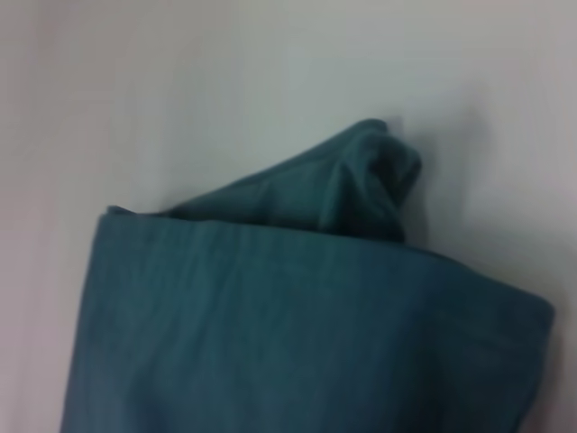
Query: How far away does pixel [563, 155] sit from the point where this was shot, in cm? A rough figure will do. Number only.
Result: 20
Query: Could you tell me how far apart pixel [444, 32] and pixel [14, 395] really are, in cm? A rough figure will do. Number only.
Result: 45
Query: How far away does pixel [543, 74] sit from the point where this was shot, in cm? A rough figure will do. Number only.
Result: 22
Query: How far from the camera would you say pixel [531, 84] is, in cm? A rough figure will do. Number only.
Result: 22
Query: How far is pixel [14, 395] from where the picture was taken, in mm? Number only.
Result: 474
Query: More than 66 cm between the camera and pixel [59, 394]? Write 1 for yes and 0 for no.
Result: 0
